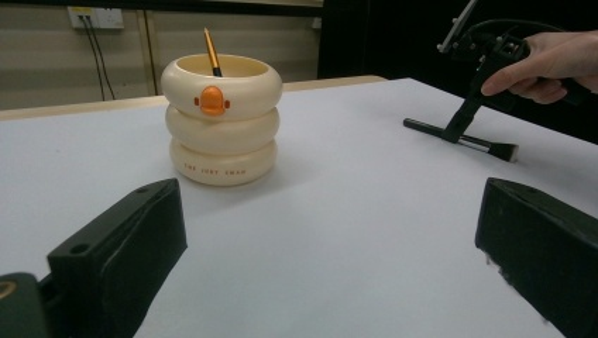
how much behind the surface at (550,235) is the surface at (342,275)
A: 0.142 m
B: 0.212 m
A

Please tell me whether the surface at (219,262) or the surface at (248,142) is farther from the camera.
A: the surface at (219,262)
B: the surface at (248,142)
B

distance from camera to the surface at (71,14)?
A: 0.609 m
B: 3.591 m
C: 1.988 m
D: 1.101 m
D

Find the real distance, not the image one, between the surface at (248,142) and the surface at (342,275).
A: 0.131 m
B: 0.275 m
C: 0.062 m
D: 0.579 m
A

Please report the distance between the lens and the surface at (320,59).
A: 4.949 m
B: 1.489 m
C: 9.022 m
D: 2.715 m
B

Range to the surface at (261,41)?
A: 1.666 m
B: 1.100 m
A

Estimate how far the surface at (320,59) lies from the surface at (71,14) in the physical scene.
A: 1.010 m
B: 1.628 m
A

